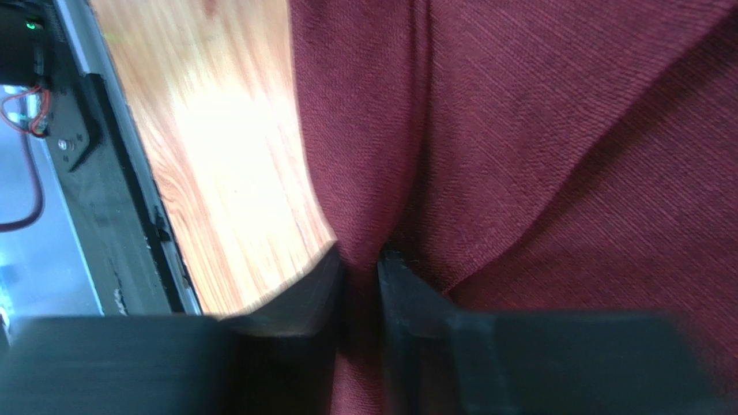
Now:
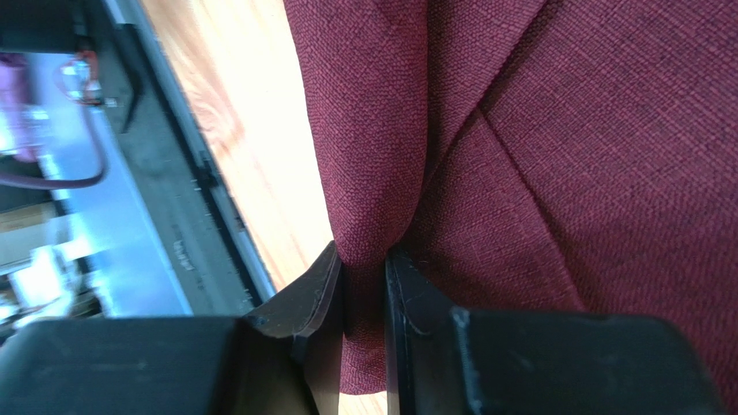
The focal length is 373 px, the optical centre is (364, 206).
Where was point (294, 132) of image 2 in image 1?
[256, 231]
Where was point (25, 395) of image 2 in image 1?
on the gripper
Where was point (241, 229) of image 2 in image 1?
[187, 287]
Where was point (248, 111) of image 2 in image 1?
[213, 199]
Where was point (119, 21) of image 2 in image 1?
[84, 69]
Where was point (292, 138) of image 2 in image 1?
[253, 235]
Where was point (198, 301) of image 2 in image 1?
hidden
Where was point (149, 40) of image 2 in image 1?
[116, 97]
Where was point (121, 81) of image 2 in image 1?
[77, 127]
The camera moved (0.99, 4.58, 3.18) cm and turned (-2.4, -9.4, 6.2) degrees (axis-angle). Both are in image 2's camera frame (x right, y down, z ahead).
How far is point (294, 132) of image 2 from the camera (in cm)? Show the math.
Match in image 1: (256, 231)
Lens distortion: small
With the camera's turn undone = (256, 231) rotated by (2.4, 9.4, -6.2) degrees = (322, 223)
Parallax in y = 223 - 132 = 91 px
Pixels from centre = 223 - 206 = 17 px
Depth = (focal length * move down - pixels from centre * move ahead) / parallax = (373 * 4.58 - 17 * 3.18) / 91 = (1708.34 - 54.06) / 91 = 1654.28 / 91 = 18.2 cm
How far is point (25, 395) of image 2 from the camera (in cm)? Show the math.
Match in image 1: it moves with the camera, so can't triangulate
Depth by eye: about 3.0 cm
